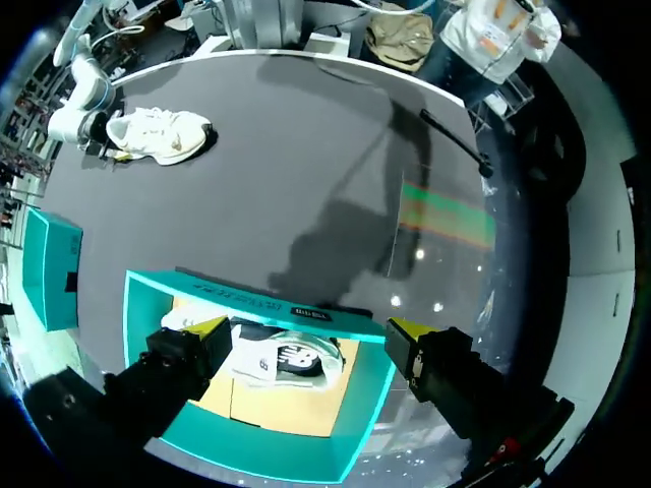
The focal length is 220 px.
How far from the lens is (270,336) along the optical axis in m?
0.261

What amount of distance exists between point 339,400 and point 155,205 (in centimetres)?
54.3

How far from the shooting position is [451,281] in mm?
383

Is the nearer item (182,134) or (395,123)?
(182,134)

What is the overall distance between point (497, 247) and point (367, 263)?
369 millimetres

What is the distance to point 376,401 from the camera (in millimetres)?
219

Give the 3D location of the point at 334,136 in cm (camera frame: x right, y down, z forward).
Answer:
(3.2, -21.7, 40.0)

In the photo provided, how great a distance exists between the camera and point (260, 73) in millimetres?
414

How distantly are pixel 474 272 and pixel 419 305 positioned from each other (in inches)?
6.59

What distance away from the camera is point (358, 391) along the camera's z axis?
11.26 inches

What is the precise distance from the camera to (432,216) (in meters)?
0.396

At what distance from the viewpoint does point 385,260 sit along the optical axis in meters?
0.377

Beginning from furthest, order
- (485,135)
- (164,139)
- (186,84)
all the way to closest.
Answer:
(485,135) > (186,84) > (164,139)

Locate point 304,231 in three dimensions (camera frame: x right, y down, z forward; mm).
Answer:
(-24, -21, 372)

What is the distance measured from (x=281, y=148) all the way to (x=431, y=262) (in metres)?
0.371

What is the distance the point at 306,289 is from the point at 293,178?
200mm

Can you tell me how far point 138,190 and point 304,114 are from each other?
16.35 inches

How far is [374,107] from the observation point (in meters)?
0.420

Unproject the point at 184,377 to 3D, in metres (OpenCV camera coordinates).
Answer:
(-0.048, 0.048, 0.054)

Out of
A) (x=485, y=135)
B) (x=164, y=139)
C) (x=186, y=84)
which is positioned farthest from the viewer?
(x=485, y=135)

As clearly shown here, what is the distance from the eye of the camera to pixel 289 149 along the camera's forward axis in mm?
389

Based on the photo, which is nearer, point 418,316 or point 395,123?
point 418,316

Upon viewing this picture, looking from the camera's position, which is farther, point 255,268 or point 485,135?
point 485,135
